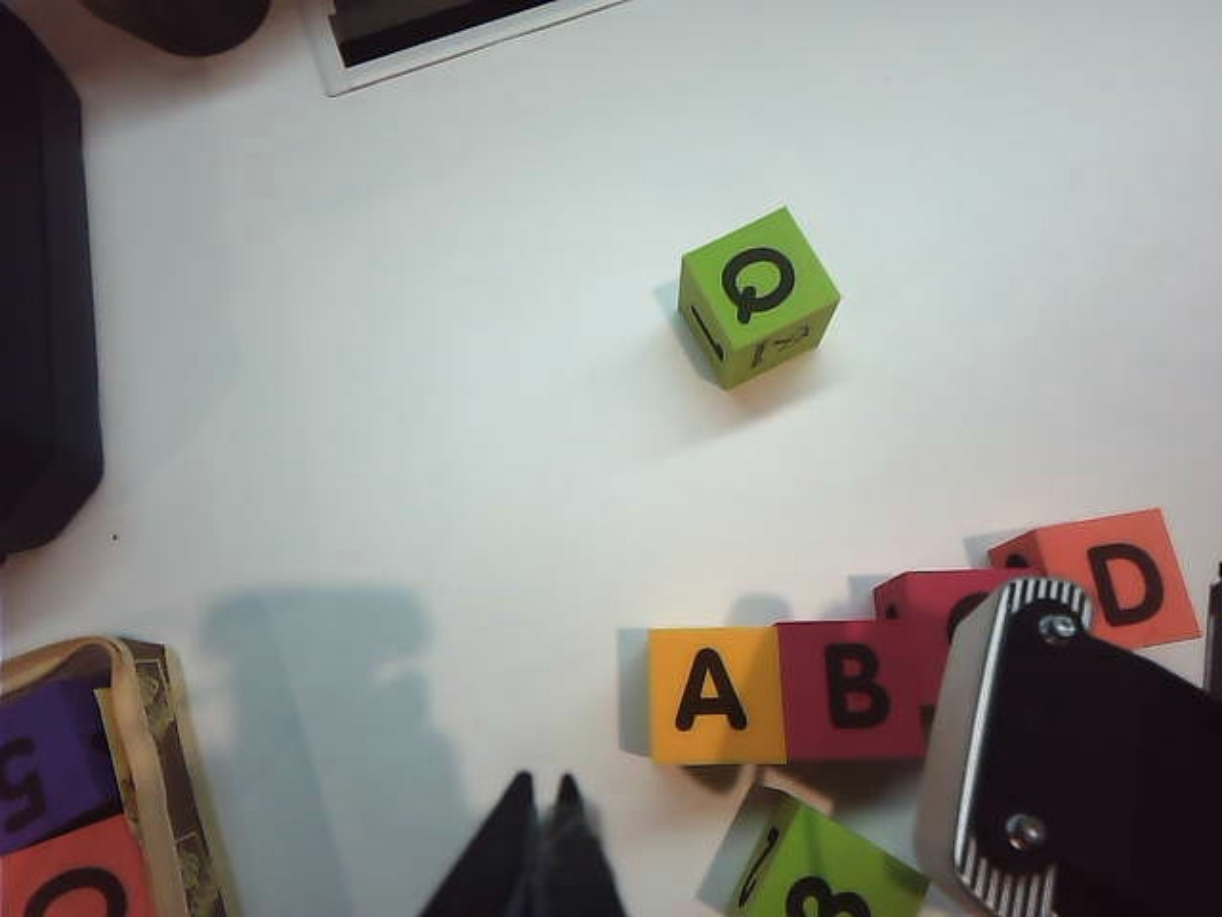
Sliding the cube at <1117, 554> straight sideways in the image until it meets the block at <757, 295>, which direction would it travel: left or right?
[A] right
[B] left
B
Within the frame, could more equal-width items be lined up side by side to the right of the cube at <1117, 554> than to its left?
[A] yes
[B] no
B
